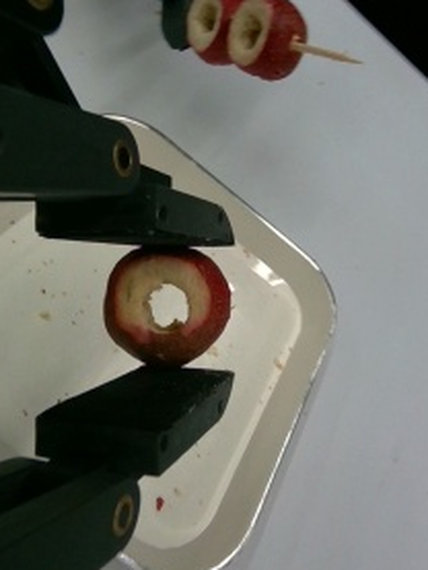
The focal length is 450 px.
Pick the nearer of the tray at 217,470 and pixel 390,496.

the tray at 217,470

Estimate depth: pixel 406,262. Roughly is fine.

approximately 0.29 m

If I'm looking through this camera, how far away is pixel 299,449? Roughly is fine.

approximately 0.20 m

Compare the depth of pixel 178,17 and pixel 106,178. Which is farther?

pixel 178,17

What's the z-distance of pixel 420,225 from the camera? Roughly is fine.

approximately 0.32 m

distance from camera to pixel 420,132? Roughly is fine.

approximately 0.39 m

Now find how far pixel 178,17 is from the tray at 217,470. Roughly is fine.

approximately 0.20 m

